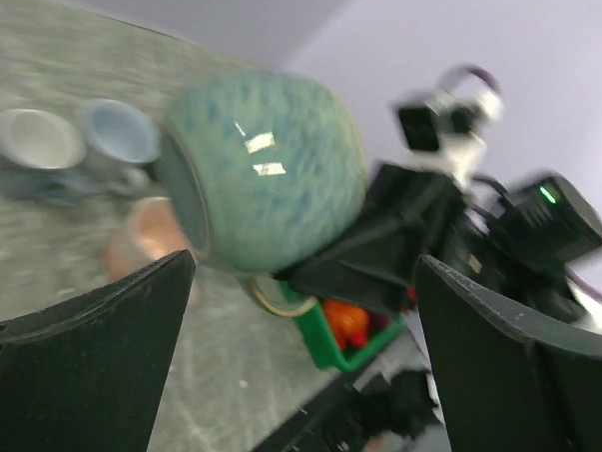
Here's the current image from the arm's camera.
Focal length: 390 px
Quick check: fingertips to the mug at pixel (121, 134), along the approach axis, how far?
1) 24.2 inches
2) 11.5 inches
2
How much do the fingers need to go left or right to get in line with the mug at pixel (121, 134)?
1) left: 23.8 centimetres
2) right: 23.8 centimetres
1
